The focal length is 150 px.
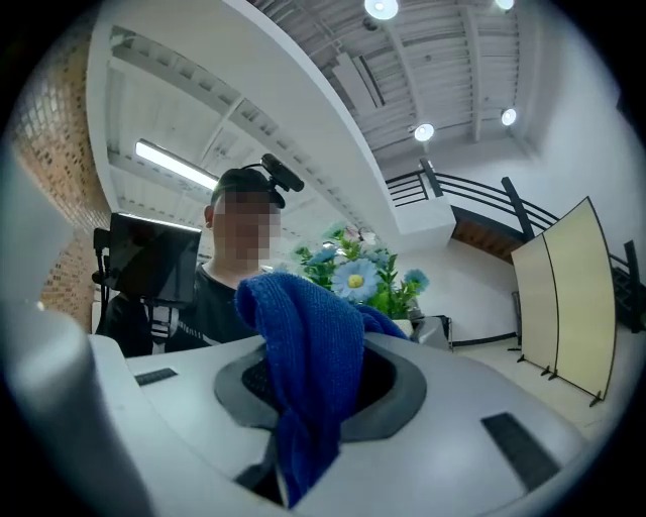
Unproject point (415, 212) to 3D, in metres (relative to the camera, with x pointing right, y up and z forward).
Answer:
(1.884, 0.866, 2.774)

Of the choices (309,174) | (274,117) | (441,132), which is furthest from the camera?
(441,132)

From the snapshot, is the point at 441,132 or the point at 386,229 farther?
the point at 441,132

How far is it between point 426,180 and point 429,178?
0.13 metres

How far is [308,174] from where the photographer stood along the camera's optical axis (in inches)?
75.19

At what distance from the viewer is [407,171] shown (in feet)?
14.39

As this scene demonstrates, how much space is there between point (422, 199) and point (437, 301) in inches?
98.61

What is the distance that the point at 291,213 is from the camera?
266.4 cm

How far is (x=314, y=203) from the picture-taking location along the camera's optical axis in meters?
2.36

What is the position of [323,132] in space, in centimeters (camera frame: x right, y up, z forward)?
(0.6, 98.0, 103.2)

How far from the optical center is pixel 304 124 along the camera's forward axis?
0.96m

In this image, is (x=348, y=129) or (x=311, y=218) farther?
(x=311, y=218)

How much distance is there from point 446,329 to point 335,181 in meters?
3.78

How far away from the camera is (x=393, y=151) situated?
14.878 feet

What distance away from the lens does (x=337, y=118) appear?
0.92 meters

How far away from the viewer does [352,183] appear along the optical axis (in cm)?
159.5

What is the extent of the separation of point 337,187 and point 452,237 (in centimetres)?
336.6

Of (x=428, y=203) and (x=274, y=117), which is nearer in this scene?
(x=274, y=117)

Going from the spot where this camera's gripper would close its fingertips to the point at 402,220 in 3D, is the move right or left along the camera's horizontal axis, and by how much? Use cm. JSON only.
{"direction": "right", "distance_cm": 164.0}

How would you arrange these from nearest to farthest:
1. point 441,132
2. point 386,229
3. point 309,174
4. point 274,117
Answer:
point 274,117 < point 309,174 < point 386,229 < point 441,132

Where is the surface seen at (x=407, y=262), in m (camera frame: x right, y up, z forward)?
(2.326, -0.191, 3.889)

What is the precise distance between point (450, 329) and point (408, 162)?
5.23 metres

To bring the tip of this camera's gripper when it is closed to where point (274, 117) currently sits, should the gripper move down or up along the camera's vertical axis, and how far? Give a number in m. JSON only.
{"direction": "up", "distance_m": 1.084}

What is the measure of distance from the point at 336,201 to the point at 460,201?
3.25 metres

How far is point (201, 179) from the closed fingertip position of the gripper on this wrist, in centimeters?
227.7

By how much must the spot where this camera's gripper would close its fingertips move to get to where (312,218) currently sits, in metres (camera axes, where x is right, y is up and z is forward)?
(-0.188, 0.741, 2.718)

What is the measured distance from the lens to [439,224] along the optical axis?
8.072 feet
